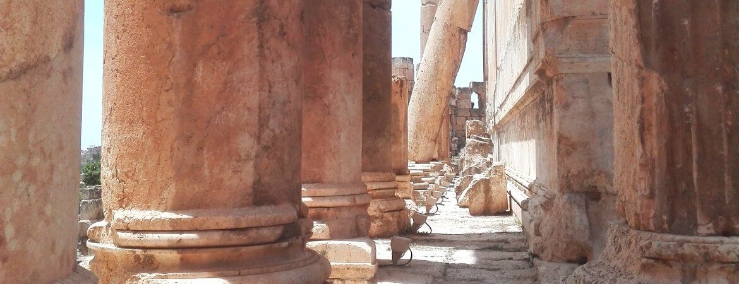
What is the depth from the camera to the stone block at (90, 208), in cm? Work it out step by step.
Opposite edges: (79, 210), (102, 210)
Physical size across the line of sight: about 29.4 cm
Size in the image = 102 - 79 = 23 px
Focal length: about 680 px
Distance = focal length * physical size / size in the image = 680 * 29.4 / 23 = 869.2 cm
